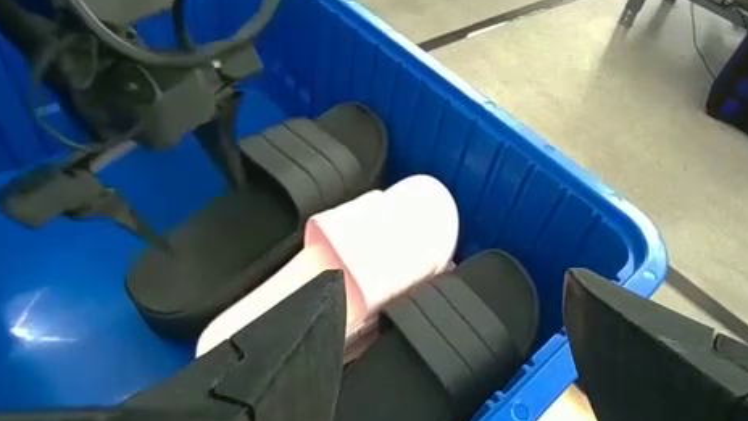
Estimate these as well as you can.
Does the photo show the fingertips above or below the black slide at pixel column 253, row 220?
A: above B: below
B: below
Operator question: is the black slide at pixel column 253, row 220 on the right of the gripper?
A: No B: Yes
A: No
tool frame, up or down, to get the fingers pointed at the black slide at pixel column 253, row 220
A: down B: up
A: down
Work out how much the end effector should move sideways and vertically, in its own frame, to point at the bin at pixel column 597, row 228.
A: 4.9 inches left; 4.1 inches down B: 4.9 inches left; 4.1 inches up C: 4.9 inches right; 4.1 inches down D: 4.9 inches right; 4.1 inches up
C: 4.9 inches right; 4.1 inches down
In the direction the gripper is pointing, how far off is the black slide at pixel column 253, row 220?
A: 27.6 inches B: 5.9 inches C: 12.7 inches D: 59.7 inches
C: 12.7 inches
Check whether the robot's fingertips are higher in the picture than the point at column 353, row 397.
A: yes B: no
A: yes
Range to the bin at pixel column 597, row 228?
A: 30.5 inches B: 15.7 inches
B: 15.7 inches
